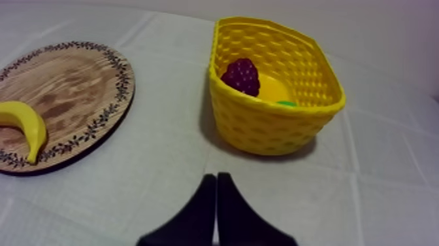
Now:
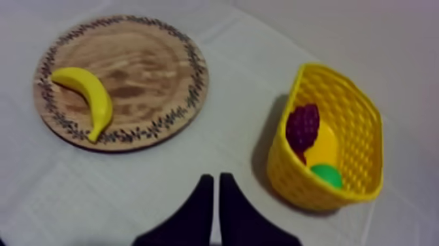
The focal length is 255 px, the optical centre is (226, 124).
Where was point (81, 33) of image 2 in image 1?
[6, 75]
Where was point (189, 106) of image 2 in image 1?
[120, 100]
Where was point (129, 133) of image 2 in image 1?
[67, 143]
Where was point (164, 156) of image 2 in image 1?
[109, 153]
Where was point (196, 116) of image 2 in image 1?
[130, 107]
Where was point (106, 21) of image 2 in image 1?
[27, 58]
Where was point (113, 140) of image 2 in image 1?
[53, 155]
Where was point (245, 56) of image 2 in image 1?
[165, 45]
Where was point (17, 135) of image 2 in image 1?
out of view
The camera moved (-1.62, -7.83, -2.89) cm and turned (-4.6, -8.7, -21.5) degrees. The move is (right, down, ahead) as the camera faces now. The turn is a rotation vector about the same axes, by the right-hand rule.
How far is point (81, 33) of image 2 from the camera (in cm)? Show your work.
Match in image 1: (6, 75)
Lens distortion: too large to triangulate
Depth by eye ≈ 40.1 cm
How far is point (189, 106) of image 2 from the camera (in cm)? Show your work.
Match in image 1: (120, 100)
Lens distortion: too large to triangulate
Depth by eye ≈ 38.3 cm
